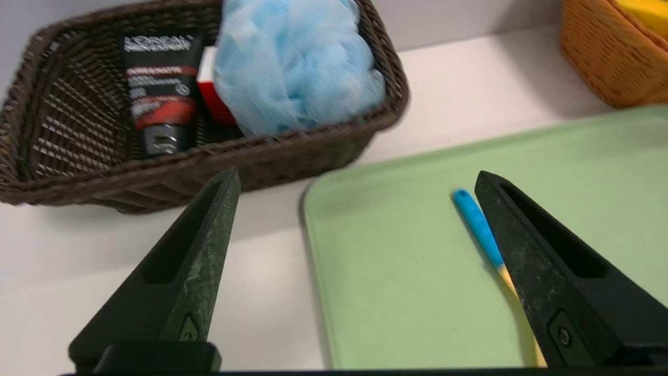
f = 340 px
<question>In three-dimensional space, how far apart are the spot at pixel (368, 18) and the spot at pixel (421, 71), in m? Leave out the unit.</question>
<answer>0.135</answer>
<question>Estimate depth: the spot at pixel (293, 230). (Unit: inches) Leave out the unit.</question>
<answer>11.7</answer>
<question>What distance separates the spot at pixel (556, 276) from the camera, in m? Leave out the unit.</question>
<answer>0.078</answer>
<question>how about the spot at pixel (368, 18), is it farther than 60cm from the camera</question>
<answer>No</answer>
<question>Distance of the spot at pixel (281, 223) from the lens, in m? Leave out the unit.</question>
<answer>0.300</answer>
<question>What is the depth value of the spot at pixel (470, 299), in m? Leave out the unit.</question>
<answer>0.253</answer>
